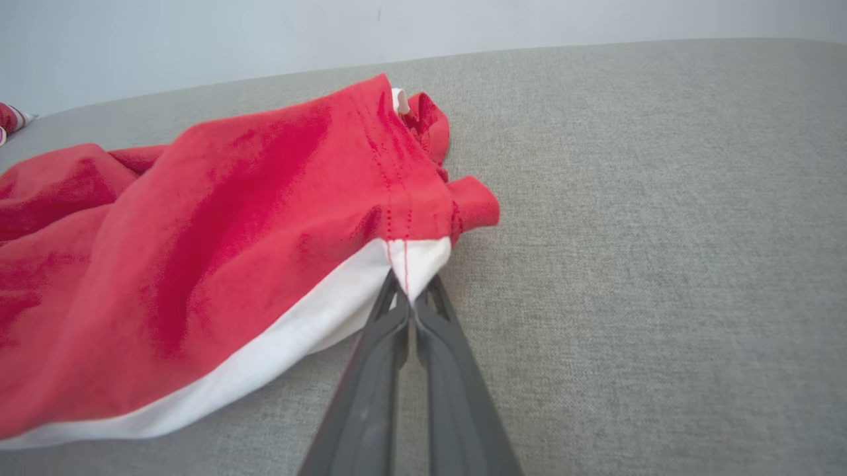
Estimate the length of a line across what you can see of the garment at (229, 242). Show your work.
Physical size ≈ 9.4 cm
Edge pixels: (201, 124), (263, 384)
Apparent size = √((263 - 201)² + (384 - 124)²) = 267 px
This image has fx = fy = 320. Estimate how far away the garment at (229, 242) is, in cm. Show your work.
Distance = focal length × physical size / apparent size = 320 × 9.4 / 267 = 11.3 cm
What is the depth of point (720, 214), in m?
0.14
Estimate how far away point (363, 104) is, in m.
0.13
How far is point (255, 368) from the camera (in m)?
0.11
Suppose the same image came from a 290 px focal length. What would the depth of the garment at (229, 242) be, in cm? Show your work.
Distance = focal length × physical size / apparent size = 290 × 9.4 / 267 = 10.2 cm
